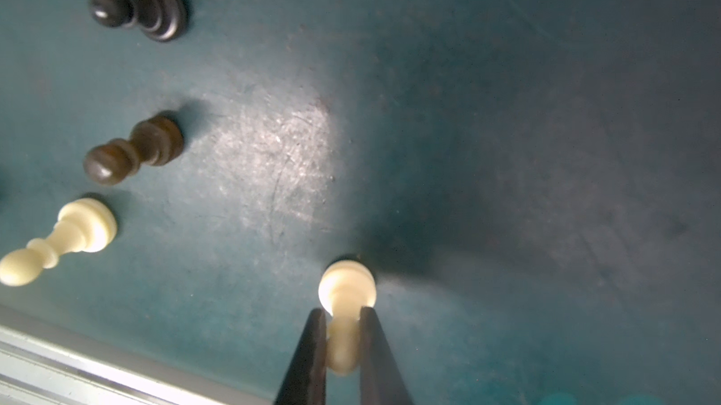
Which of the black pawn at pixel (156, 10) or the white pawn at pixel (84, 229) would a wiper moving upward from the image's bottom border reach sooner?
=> the white pawn
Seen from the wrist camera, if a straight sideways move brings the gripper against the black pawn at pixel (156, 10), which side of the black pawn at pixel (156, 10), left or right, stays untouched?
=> left
